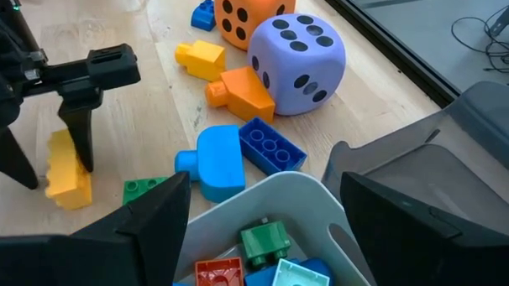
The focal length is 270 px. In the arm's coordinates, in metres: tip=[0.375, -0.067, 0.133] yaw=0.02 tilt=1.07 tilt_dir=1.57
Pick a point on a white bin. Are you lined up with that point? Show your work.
White bin: at (286, 197)
Spot straight below the gripper: (253, 255)
Gap right in the image ≈ 0.023 m
Gap up in the image ≈ 0.032 m
Image right, in the arm's axes = (cos(yaw), sin(yaw)) = (cos(0.02), sin(0.02)) = (1.000, 0.020)
Image up, in the arm's axes = (-sin(yaw), cos(yaw)) = (-0.020, 1.000)
Move = gap right × image right + gap up × image up = 0.023 × (1.000, 0.020) + 0.032 × (-0.020, 1.000) = (0.022, 0.032) m
New position = tip + move = (0.375, -0.067) + (0.022, 0.032) = (0.397, -0.035) m
Distance to move = √(0.022² + 0.032²) = 0.039 m
Lined up (within 0.02 m)? 0.039 ≥ 0.02, so no
